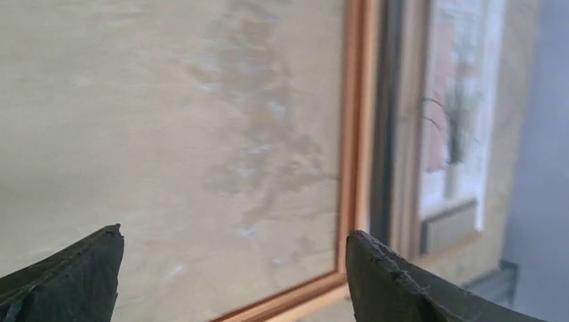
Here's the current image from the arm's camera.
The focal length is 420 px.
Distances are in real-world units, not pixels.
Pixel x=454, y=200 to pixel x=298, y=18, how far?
36.0 centimeters

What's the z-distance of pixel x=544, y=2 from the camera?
71.9 centimeters

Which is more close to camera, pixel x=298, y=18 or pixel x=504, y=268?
pixel x=298, y=18

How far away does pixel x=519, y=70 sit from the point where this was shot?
66.0 centimeters

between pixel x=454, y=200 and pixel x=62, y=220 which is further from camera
pixel x=454, y=200

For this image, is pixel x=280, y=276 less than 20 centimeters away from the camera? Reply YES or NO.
NO

